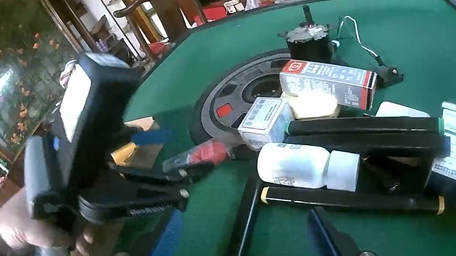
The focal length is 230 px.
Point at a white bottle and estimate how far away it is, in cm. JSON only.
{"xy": [304, 168], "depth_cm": 17.0}
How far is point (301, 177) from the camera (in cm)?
17.2
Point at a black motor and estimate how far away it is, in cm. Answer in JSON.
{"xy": [308, 39], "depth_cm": 24.0}
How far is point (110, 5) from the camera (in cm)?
212.4
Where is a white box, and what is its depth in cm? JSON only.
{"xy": [265, 123], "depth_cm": 20.9}
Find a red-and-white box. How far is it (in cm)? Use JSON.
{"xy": [327, 84], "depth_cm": 19.7}
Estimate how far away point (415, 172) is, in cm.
14.9
